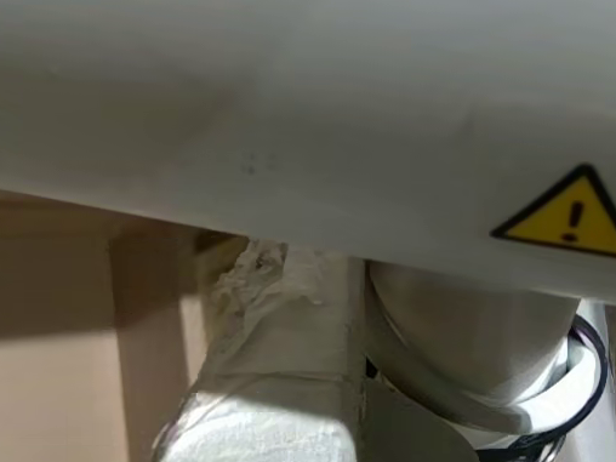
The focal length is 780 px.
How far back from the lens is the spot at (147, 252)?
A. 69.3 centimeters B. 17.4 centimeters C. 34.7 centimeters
A. 69.3 centimeters
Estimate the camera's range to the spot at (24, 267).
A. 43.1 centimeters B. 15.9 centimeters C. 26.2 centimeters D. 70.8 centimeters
D. 70.8 centimeters
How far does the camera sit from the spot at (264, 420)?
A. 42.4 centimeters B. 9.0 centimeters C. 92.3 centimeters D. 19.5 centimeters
B. 9.0 centimeters
